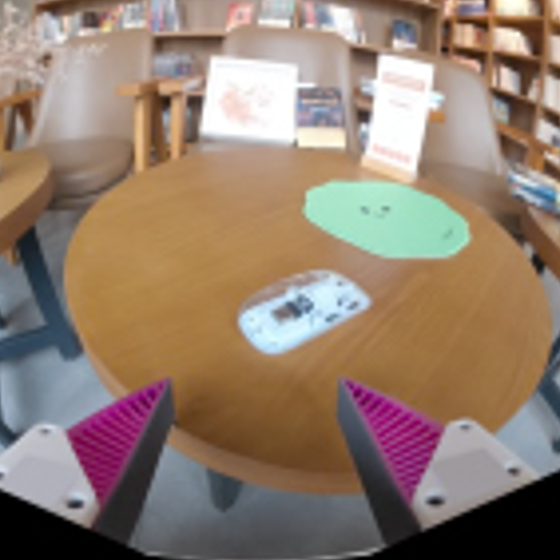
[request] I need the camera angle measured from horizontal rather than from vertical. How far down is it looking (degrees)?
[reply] 38
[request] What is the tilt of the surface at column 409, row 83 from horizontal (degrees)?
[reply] 88
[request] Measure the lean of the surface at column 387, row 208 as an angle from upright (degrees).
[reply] 88
